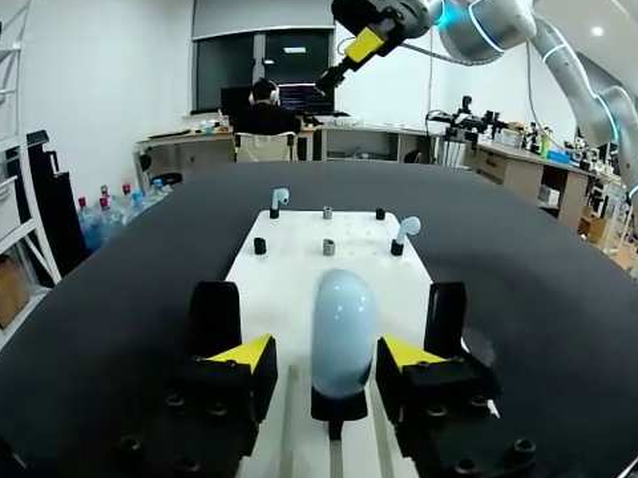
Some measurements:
Could you estimate how far the pale blue earbud case at <339, 331> is from the camera? -> Depth: 9.1 cm.
From the camera, how far is point <491, 333>? -> It's roughly 15.7 cm from the lens.
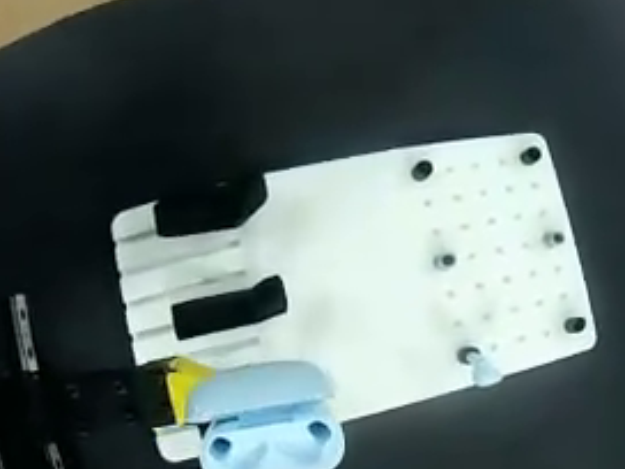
Could you estimate how far point <568, 419> is from the camera? -> Depth: 28.2 cm.
From the camera, how far is point <616, 164>? -> It's roughly 32.5 cm from the lens.
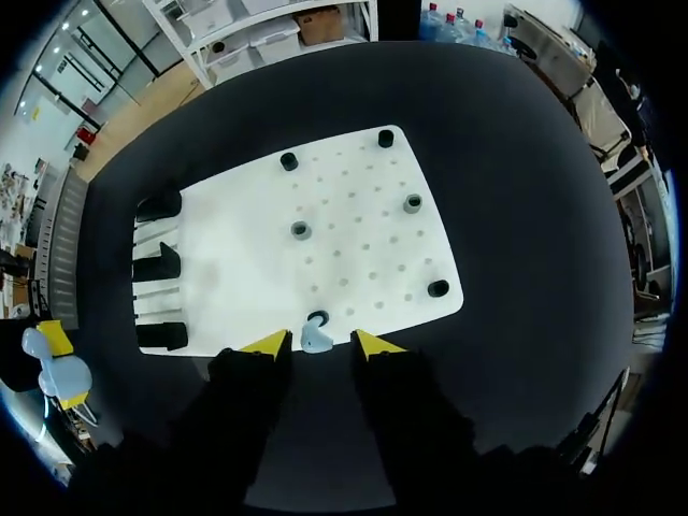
Could you estimate how far the small black holder at <324, 314> is from the camera? -> Depth: 14.4 cm.
From the camera, how far is point <359, 209>? -> It's roughly 16.0 cm from the lens.
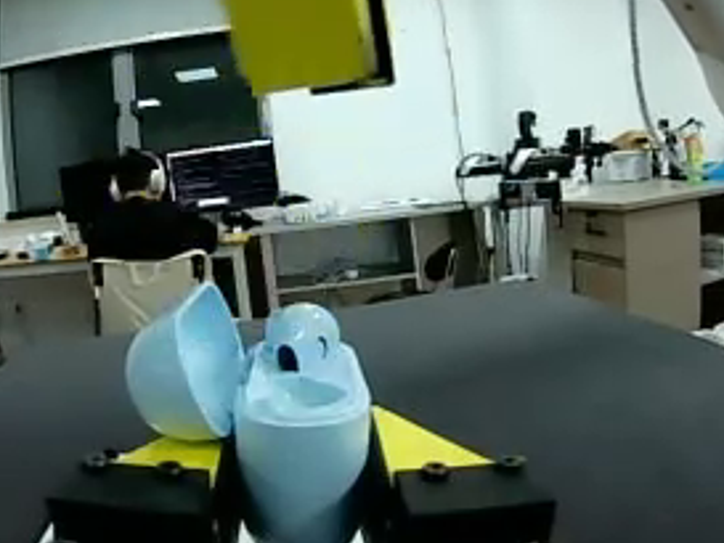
Could you estimate how far the lid at <189, 364> is from the camera? -> Depth: 9.8 cm.
From the camera, how far is point <213, 398>? -> It's roughly 10.2 cm from the lens.
